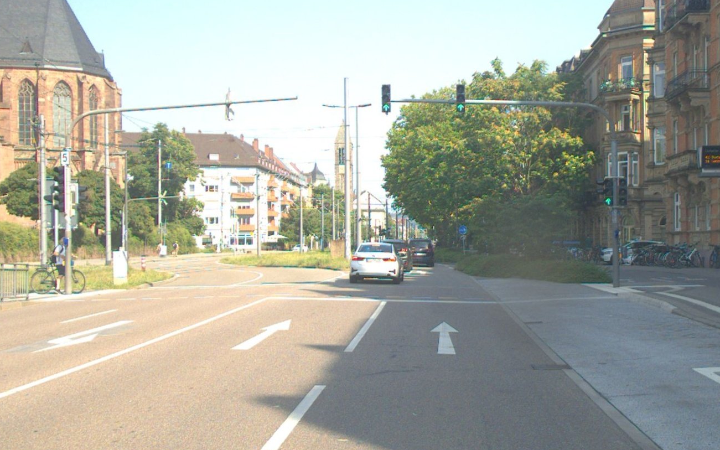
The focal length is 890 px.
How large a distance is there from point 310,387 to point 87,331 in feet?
24.5

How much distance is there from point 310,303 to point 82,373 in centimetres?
1101

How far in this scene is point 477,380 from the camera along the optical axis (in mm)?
9889

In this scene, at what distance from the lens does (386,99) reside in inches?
1070

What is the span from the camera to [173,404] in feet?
28.0

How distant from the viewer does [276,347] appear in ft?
42.5

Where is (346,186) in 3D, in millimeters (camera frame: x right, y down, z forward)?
(-742, -1978, 48860)

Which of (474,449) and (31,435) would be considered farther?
(31,435)

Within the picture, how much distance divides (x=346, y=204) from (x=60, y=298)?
2419 cm

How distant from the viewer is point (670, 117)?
4815 centimetres

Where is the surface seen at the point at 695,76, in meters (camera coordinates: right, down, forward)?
(16.68, -7.04, 43.36)

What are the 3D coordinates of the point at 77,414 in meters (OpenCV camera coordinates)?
(-2.45, 1.58, 7.97)

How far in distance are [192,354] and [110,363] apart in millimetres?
1224

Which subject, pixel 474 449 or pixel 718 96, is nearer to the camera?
pixel 474 449

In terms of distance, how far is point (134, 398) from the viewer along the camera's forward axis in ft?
28.9

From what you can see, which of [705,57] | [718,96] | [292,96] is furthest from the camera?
[705,57]

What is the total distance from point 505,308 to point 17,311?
1124cm

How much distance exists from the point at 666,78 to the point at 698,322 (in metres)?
37.2

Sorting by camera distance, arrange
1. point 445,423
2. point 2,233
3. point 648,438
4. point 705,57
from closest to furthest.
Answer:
point 648,438 < point 445,423 < point 705,57 < point 2,233

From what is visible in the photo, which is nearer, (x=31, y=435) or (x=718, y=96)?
(x=31, y=435)

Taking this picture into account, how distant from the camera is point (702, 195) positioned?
1700 inches

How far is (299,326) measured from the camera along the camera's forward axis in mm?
16102

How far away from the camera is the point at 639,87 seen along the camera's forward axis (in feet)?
208
